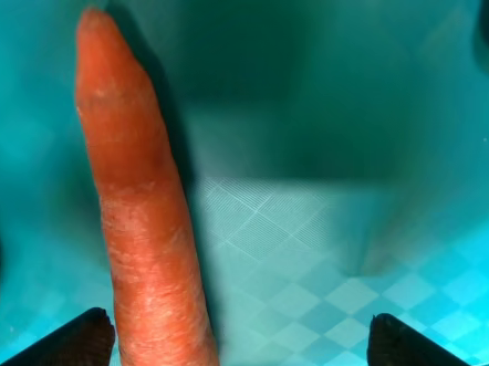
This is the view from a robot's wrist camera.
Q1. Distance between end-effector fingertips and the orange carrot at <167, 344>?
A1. Roughly 0.019 m.

